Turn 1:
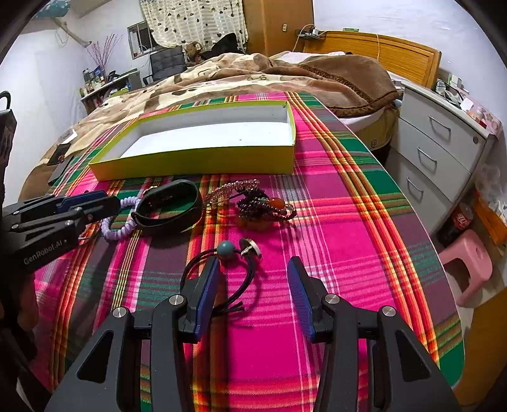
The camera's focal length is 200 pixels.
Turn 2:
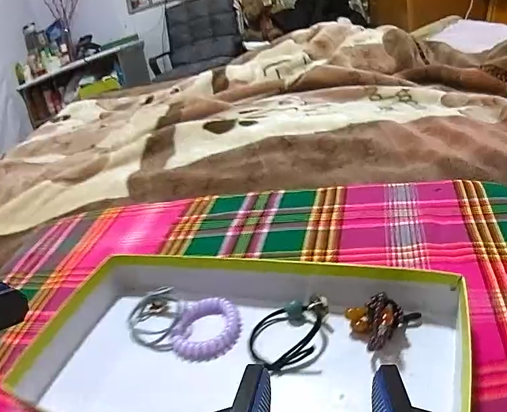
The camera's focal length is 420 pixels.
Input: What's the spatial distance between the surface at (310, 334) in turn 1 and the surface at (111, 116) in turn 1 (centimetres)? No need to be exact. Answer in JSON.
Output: {"value_cm": 110}
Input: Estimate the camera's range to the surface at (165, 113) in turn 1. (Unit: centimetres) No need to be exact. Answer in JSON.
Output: {"value_cm": 30}
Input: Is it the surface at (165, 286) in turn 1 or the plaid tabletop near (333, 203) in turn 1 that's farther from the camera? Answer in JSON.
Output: {"value": "plaid tabletop near (333, 203) in turn 1"}
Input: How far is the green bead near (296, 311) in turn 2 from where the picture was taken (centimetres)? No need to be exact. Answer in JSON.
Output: {"value_cm": 27}
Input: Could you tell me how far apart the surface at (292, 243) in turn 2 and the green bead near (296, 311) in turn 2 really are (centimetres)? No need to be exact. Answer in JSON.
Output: {"value_cm": 10}
